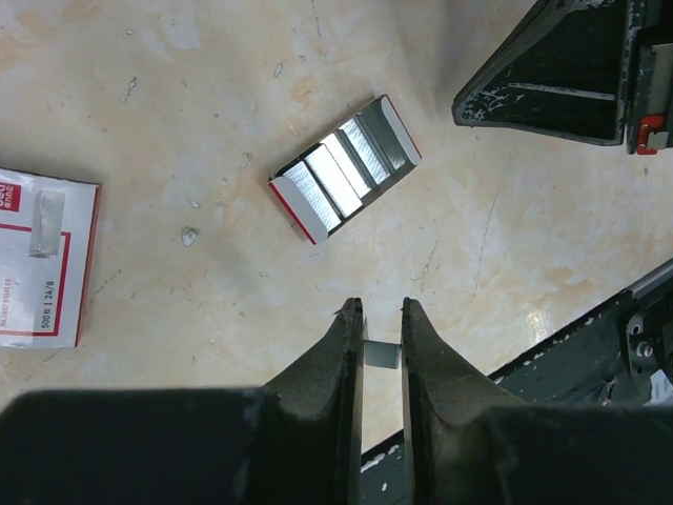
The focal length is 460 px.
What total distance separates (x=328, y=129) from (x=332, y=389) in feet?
0.56

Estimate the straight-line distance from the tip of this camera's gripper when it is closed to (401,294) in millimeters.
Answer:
116

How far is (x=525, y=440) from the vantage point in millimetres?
33

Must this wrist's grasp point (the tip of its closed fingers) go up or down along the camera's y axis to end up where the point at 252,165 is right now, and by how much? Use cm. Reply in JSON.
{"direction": "up", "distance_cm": 6.0}

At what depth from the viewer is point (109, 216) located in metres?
0.20

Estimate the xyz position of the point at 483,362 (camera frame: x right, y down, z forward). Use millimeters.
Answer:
(99, 74, 298)

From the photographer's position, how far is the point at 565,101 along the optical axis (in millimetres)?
190

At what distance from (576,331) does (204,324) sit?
0.862ft

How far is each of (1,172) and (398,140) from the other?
0.16 meters

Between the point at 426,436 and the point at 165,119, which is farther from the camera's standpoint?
the point at 165,119

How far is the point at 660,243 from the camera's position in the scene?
340 millimetres

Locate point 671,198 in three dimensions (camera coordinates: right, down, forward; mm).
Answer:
(265, -43, 332)

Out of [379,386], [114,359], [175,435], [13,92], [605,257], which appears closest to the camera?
[175,435]

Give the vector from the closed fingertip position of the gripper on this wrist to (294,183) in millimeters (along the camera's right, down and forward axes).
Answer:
(-35, -52, 68)

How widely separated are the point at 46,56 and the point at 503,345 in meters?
0.29

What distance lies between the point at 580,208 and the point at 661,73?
0.16m

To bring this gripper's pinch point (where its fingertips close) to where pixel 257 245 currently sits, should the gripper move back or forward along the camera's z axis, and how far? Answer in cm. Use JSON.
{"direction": "forward", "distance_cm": 7.8}

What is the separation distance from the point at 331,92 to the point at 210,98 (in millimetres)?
56

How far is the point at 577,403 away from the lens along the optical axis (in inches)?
13.27

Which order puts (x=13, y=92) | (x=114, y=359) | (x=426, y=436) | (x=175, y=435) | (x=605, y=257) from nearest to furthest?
(x=175, y=435) → (x=426, y=436) → (x=13, y=92) → (x=114, y=359) → (x=605, y=257)

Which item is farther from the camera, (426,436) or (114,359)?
(114,359)

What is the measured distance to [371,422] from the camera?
275mm

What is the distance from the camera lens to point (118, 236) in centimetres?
20.4

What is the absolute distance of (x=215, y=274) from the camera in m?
0.22

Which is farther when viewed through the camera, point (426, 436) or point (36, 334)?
point (36, 334)

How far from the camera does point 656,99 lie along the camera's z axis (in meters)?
0.15

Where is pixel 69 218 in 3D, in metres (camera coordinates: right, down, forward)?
(-0.102, -0.013, 0.186)
